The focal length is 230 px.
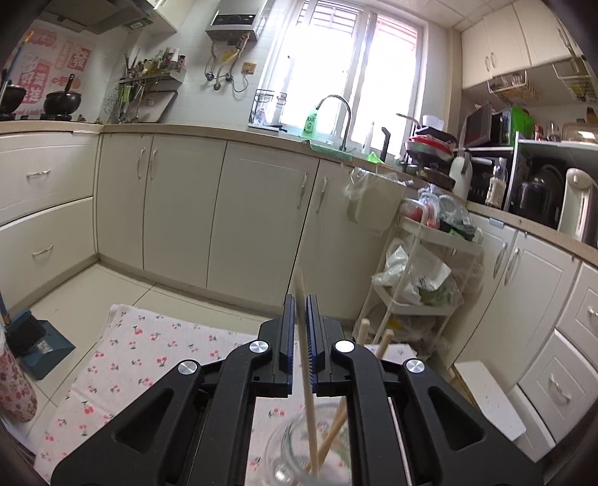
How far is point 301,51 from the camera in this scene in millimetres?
1226

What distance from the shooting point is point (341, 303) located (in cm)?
101.0

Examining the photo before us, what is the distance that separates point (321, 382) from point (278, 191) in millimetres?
858

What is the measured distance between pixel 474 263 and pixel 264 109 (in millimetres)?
1458

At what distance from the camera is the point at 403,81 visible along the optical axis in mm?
1271

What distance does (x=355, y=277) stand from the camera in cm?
96.2

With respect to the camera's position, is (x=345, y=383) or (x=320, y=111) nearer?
(x=345, y=383)

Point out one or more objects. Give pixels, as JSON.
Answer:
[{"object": "bright window", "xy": [351, 60]}, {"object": "chopstick", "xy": [307, 377]}]

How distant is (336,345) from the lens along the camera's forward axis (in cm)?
7.6

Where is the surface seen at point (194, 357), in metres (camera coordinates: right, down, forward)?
(-0.137, 0.153, 0.260)

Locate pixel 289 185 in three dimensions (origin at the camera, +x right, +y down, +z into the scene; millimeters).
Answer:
(-31, -223, 874)

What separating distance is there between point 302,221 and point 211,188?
1.298 feet

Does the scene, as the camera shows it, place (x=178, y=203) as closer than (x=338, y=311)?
Yes

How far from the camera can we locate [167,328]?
0.288m

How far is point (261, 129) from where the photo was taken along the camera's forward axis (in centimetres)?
130.6

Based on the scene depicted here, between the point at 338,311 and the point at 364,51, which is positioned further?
the point at 364,51

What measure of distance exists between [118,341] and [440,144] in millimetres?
1463

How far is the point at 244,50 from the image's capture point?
3.631ft
